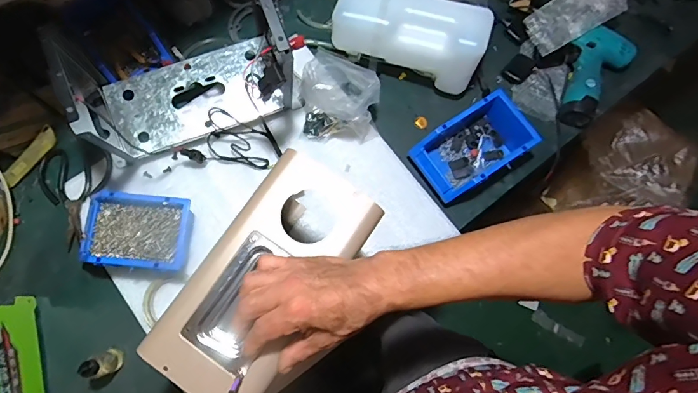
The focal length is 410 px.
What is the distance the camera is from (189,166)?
2.340 ft

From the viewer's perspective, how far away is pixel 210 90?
0.751 meters

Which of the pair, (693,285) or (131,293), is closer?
(693,285)

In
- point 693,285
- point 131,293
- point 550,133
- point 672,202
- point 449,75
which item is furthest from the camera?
point 672,202

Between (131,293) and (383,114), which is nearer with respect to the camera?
(131,293)

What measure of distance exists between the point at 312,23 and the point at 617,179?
102.5 cm

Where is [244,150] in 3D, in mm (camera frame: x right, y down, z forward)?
(-191, -82, 723)

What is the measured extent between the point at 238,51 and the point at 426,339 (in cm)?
61.3

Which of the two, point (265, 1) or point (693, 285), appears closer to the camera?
point (693, 285)

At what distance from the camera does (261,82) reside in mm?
553

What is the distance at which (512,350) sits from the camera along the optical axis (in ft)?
4.534

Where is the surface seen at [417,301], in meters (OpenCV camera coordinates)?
(0.061, 0.098, 0.394)

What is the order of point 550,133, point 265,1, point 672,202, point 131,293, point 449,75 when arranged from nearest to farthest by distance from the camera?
point 265,1, point 131,293, point 449,75, point 550,133, point 672,202

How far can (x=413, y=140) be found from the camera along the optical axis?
796mm

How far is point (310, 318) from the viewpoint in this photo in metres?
0.372

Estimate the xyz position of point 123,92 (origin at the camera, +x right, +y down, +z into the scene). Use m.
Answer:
(-0.389, -0.179, 0.670)

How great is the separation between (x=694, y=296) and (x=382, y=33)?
0.563 m

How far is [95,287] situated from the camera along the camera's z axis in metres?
0.654

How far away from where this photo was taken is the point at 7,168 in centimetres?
66.9

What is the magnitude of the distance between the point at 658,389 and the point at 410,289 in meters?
0.180

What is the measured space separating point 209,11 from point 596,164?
1.131m

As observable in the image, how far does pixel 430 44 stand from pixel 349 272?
0.455m

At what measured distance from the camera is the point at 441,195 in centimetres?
75.3
